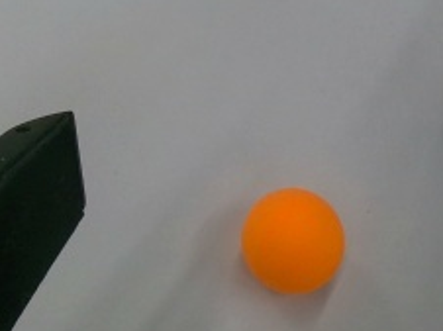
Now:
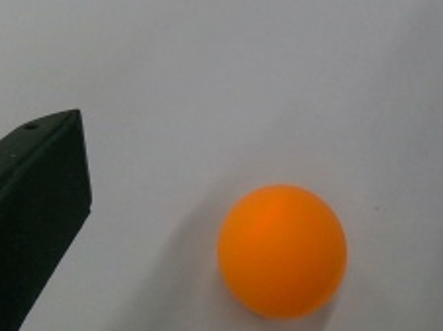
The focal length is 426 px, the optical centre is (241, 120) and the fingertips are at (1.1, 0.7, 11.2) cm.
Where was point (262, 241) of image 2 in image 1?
[279, 232]
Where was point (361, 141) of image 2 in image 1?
[357, 154]
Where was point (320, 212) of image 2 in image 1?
[325, 211]
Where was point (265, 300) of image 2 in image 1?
[281, 279]
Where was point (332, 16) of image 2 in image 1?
[331, 44]
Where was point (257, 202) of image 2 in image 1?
[274, 202]
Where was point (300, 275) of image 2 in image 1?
[309, 259]
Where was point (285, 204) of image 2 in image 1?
[296, 205]
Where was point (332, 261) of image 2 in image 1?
[334, 249]
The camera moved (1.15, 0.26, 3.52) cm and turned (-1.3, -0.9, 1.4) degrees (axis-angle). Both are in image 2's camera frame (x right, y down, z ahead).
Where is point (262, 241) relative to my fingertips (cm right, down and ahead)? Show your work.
In image 1: (279, 232)
Lens distortion: small
Corrected for the turn = (279, 232) rotated by (1.3, 0.9, -1.4) degrees = (288, 221)
Disparity in x = 288 − 262 = 26 px
Pixels from centre = 288 − 241 = 47 px
Depth = (focal length × move right − pixels from centre × move ahead) / disparity = (426 × 1.15 − 47 × 3.52) / 26 = (489.9 − 165.44) / 26 = 324.46 / 26 = 12.5 cm
Right of the camera = (x − centre x) × depth / focal length = (262 − 241) × 12.5 / 426 = 0.6 cm
Down from the camera = (y − centre y) × depth / focal length = (241 − 120) × 12.5 / 426 = 3.6 cm
From the fingertips = (right, down, depth) − fingertips = (0.6, 3.6, 12.5) − (1.1, 0.7, 11.2) = (-0.5, 2.9, 1.3) cm
Would the fingertips close on that exact spot? no
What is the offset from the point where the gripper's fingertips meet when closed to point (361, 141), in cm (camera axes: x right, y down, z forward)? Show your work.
In image 1: (357, 154)
Lens distortion: small
Corrected for the turn = (357, 154) rotated by (1.3, 0.9, -1.4) degrees = (365, 141)
Disparity in x = 365 − 361 = 4 px, too small to triangulate
Estimated depth ≈ 18.4 cm
Right of the camera = (x − centre x) × depth / focal length = (361 − 241) × 18.4 / 426 = 5.2 cm
Down from the camera = (y − centre y) × depth / focal length = (141 − 120) × 18.4 / 426 = 0.9 cm
From the fingertips = (right, down, depth) − fingertips = (5.2, 0.9, 18.4) − (1.1, 0.7, 11.2) = (4.1, 0.2, 7.2) cm
Would the fingertips close on that exact spot? no
